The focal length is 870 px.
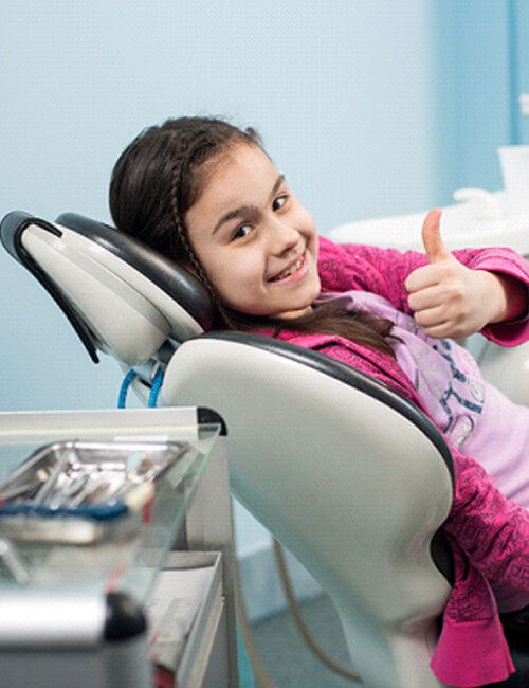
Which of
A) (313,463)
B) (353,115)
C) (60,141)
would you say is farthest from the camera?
(353,115)

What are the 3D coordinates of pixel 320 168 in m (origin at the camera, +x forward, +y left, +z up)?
(2.06, -0.13, 0.42)

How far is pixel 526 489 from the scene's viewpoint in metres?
1.10

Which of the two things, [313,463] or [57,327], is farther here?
[57,327]

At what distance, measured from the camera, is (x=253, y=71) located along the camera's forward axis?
187 cm

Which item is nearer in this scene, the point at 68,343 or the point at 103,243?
the point at 103,243

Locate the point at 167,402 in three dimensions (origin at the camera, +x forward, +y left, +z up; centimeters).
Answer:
(91, 10, -6)

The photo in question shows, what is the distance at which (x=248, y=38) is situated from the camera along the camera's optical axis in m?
1.85

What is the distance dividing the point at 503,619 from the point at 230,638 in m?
0.38

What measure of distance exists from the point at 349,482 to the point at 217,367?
170 mm

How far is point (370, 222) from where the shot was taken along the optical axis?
1.75 meters

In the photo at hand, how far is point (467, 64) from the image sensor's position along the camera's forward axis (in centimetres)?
239

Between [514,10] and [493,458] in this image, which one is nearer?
[493,458]

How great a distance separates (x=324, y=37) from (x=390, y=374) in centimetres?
130

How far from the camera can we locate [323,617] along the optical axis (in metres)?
2.00

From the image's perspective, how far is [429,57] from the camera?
93.4 inches

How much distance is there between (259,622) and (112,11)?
137 centimetres

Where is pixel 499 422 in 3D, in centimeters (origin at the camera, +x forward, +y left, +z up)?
(115, -31, -10)

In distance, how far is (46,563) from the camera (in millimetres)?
536

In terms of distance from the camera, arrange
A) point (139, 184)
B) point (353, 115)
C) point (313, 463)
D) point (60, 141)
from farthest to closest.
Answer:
point (353, 115) → point (60, 141) → point (139, 184) → point (313, 463)

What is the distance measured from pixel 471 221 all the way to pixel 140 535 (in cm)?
143

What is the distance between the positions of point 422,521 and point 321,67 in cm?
144

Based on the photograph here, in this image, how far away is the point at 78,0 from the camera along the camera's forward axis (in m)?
1.54
